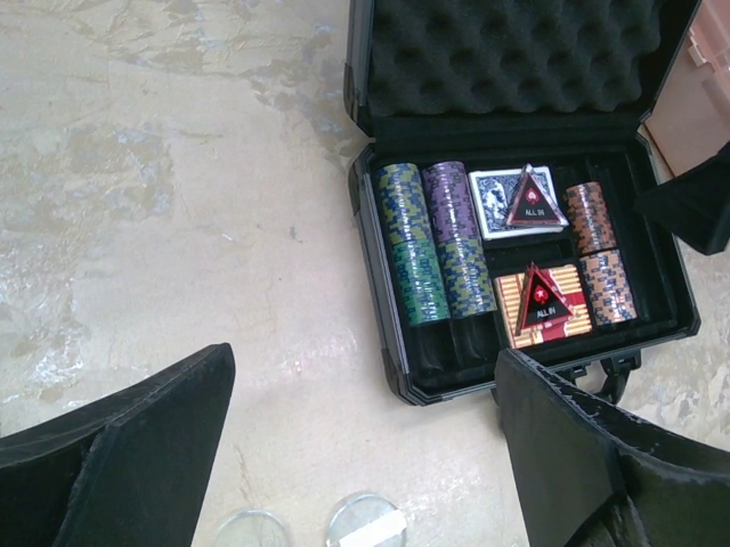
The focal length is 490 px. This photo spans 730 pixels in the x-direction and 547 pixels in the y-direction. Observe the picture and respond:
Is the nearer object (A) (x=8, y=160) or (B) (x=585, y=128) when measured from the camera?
(A) (x=8, y=160)

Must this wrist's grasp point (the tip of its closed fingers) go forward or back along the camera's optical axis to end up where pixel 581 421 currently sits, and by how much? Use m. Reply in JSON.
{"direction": "back", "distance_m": 0.062}

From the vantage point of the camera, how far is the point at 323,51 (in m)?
0.469

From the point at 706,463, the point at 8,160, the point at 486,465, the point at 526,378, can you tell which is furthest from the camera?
the point at 486,465

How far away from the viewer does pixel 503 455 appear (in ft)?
1.429

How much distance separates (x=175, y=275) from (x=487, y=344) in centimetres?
26.9

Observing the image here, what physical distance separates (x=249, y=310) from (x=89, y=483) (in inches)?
12.83

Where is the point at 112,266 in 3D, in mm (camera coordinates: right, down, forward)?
(-190, -6, 378)

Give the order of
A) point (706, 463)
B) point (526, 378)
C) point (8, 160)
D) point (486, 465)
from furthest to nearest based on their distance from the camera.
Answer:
point (486, 465) → point (8, 160) → point (526, 378) → point (706, 463)

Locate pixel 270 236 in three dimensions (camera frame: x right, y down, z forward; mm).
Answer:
(-78, -31, 418)

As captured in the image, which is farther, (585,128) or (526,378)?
(585,128)

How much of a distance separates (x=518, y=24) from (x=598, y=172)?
0.645 feet

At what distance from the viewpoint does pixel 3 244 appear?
0.361 metres

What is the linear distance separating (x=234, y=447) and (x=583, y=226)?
370 millimetres

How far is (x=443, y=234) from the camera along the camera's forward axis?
1.384 feet

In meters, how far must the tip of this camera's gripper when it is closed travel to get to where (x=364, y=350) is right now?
0.274

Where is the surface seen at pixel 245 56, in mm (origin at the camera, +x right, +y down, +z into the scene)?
(-106, -195, 445)

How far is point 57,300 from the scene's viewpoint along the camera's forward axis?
36.3cm

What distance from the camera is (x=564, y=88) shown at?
0.459 m

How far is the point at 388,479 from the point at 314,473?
6.2 centimetres

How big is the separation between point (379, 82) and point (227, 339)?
0.770 ft

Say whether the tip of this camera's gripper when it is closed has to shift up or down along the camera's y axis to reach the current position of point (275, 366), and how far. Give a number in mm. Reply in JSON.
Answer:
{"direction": "down", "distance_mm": 49}

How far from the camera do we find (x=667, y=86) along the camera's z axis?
1.686 ft

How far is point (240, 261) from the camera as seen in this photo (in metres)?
0.406

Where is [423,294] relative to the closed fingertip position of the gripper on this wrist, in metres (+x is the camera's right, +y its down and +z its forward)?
(0.048, -0.008, 0.248)

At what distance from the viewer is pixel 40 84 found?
391mm
